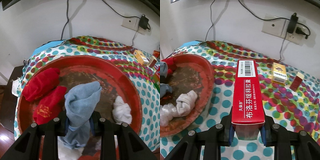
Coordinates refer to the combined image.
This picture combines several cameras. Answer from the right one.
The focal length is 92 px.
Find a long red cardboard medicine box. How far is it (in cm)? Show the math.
Location: (248, 94)
Edge pixels: (233, 99), (261, 99)
Apparent span = 261 - 233 = 28 px
True span: about 2.9 cm
Depth = focal length * true span / apparent span = 92 * 2.9 / 28 = 9.5 cm
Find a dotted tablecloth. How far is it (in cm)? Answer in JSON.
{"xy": [247, 155], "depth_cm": 15.8}
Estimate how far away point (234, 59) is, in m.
0.374
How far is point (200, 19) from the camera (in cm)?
36.4
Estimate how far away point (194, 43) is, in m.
0.382
